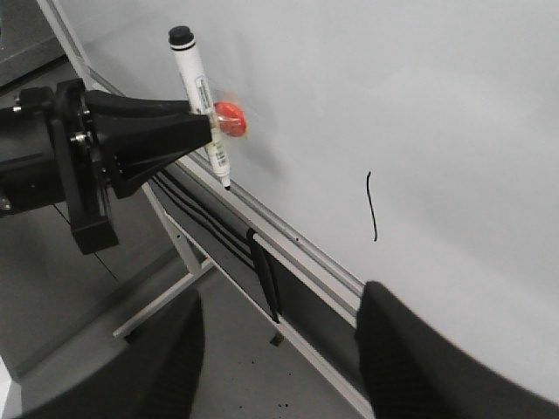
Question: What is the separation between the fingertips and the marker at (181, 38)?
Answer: approximately 18.2 cm

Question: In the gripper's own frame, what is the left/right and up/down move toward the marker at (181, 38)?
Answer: left 5.5 cm / up 7.1 cm

